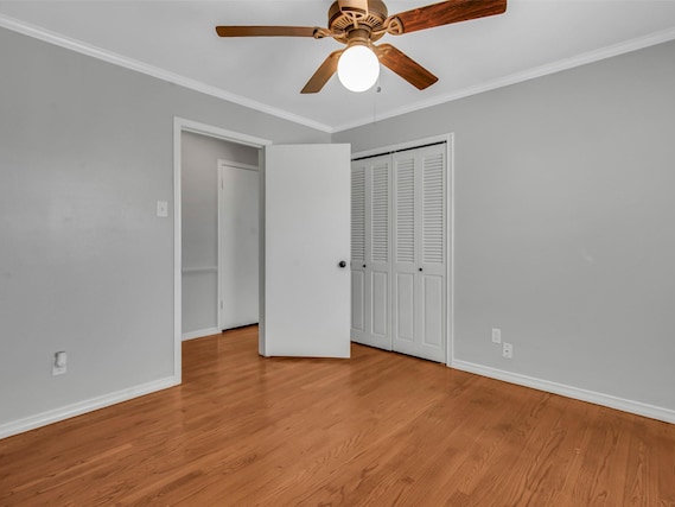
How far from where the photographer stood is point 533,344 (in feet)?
8.77

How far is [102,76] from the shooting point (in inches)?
98.4

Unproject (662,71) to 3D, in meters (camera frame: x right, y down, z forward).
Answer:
(2.02, -1.13, 2.16)

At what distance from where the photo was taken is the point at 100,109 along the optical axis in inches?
98.1

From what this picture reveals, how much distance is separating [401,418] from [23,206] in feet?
8.65

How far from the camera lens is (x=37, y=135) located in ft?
7.40

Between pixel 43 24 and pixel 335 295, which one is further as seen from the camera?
pixel 335 295

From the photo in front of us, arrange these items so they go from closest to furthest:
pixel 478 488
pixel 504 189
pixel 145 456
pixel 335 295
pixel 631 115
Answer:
pixel 478 488, pixel 145 456, pixel 631 115, pixel 504 189, pixel 335 295

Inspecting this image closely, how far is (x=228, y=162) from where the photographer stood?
4.55m

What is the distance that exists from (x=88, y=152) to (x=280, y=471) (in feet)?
7.60

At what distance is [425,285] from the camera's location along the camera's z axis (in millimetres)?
3312

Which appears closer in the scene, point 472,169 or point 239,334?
point 472,169

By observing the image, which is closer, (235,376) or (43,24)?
(43,24)

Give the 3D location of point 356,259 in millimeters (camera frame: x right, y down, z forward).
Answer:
(213, 65, 3917)

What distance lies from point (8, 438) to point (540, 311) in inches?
137

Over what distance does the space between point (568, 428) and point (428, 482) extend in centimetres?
106

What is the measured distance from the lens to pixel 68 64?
2369 millimetres

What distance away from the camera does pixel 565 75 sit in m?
2.51

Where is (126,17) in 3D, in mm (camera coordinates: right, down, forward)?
(-1223, -1371, 2130)

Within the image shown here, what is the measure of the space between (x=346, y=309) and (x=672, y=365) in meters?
2.37

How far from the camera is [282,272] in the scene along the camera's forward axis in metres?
3.49

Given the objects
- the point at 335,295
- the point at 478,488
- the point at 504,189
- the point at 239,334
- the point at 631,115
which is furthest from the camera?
the point at 239,334

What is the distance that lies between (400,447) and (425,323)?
1507 mm
